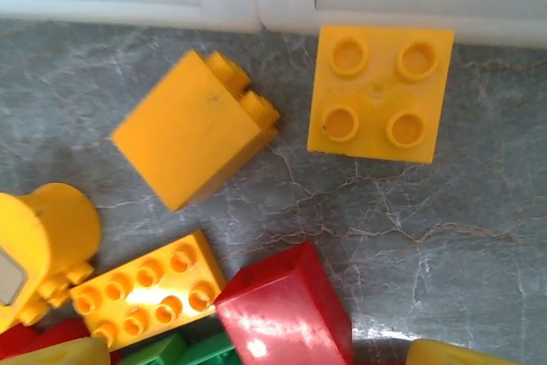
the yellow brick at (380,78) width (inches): 1.2
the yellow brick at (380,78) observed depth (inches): 3.7
